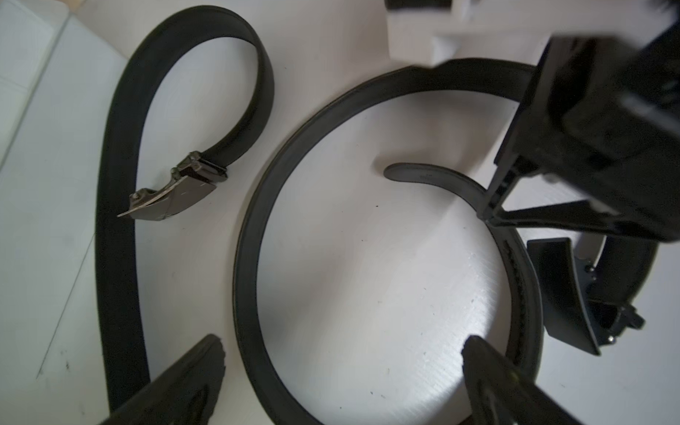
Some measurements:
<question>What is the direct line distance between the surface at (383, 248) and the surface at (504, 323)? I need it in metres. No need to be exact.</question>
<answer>0.10 metres</answer>
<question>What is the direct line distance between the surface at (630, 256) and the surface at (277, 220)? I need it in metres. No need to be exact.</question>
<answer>0.25 metres</answer>
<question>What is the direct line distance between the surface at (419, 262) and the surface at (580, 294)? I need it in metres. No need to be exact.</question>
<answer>0.10 metres</answer>
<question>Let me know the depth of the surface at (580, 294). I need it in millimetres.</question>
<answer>153 millimetres</answer>
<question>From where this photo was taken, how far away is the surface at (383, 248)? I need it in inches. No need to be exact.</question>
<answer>8 inches</answer>
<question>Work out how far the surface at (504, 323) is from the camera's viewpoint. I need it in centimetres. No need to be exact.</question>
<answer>18 centimetres</answer>
